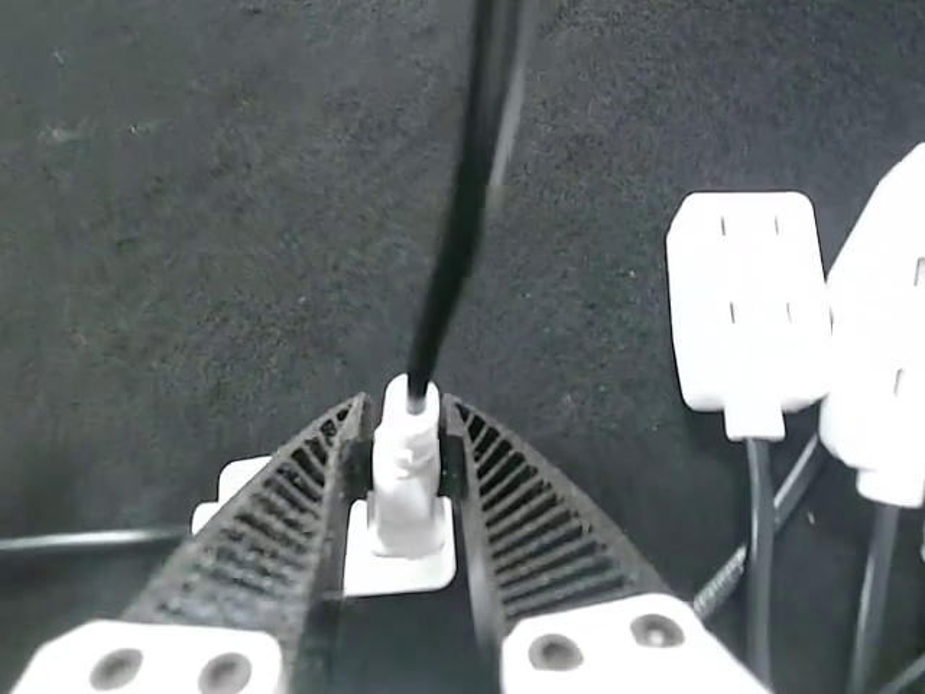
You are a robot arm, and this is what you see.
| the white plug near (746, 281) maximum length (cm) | 6 |
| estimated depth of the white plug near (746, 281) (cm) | 15 |
